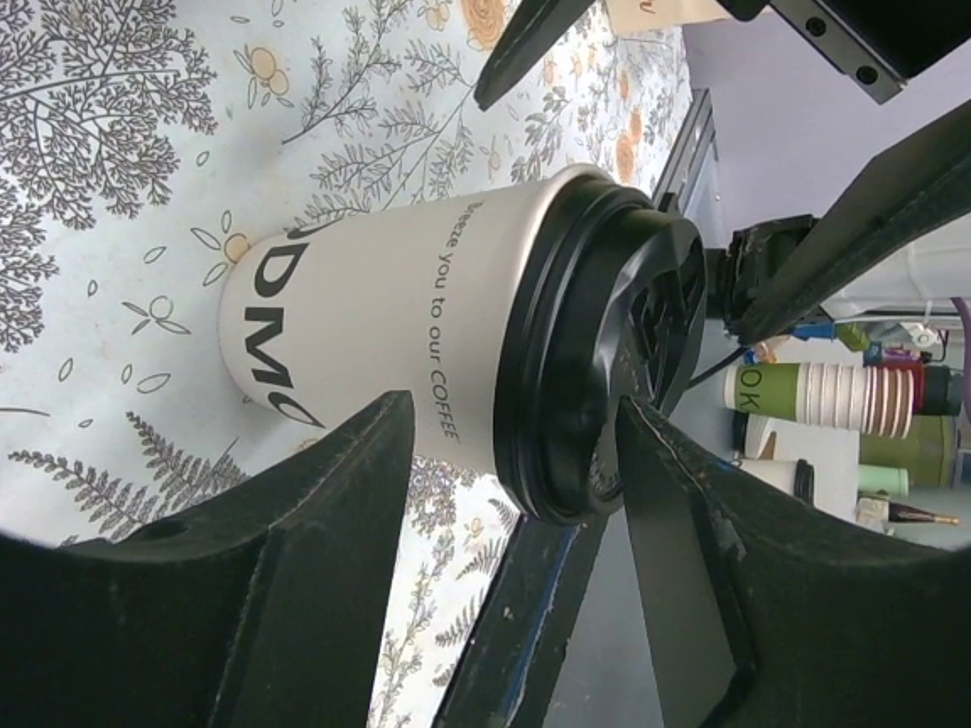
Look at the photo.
Would the tool's pointing direction hit within 1cm of the cup near <520, 306>? True or false?

False.

If I wanted my jaws lined up with the black plastic lid near <607, 313>, how far would I slide sideways?

Right 1.9cm.

How far is the cup near <520, 306> in front of your fingers, counting only the gripper's forward direction?

~1.0cm.

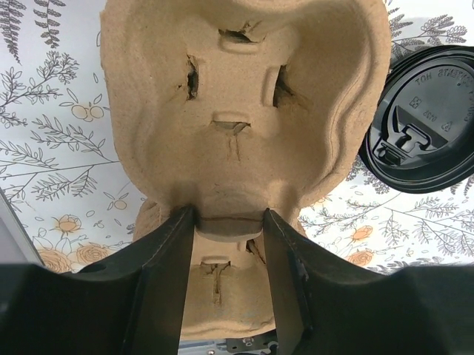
If I wanted my jaws lined up with the lid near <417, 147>, how far would I slide sideways?

Right 12.9cm.

How far is the brown pulp cup carrier in front of your fingers, counting only the gripper's forward direction?

~5.4cm.

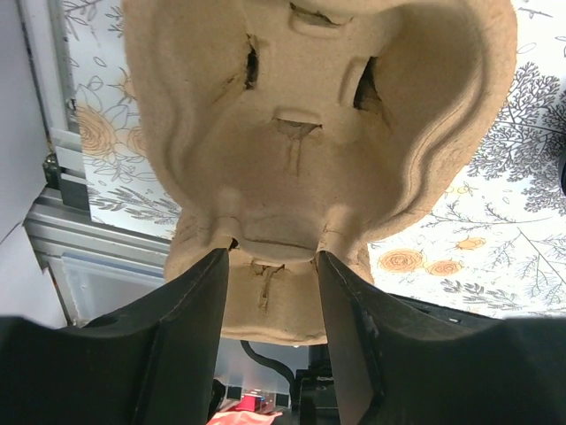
If I wanted my jaws lined up with the brown pulp cup carrier, how far would I slide sideways?

Right 1.6cm.

How far is the brown pulp cup carrier in front of your fingers, counting only the gripper's forward direction?

~4.3cm.

